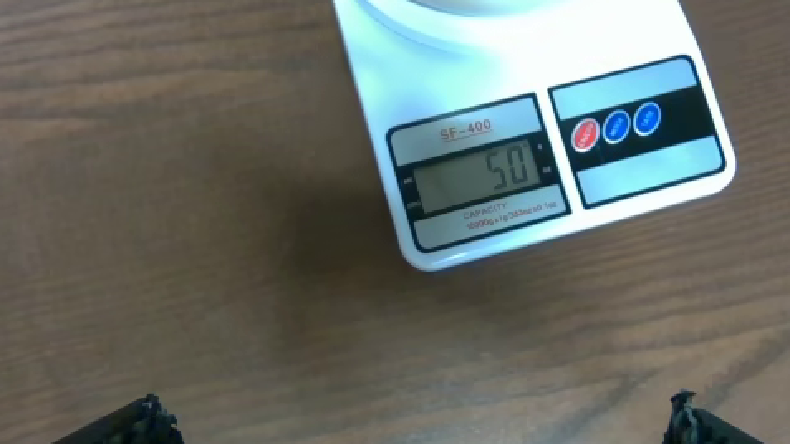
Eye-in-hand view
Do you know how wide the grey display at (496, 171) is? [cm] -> 2.0 centimetres.
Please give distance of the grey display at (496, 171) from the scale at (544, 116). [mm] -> 32 millimetres.
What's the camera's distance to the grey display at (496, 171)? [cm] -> 22.7 centimetres.
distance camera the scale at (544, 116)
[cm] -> 23.1 centimetres.
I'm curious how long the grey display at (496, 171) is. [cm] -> 5.0 centimetres.
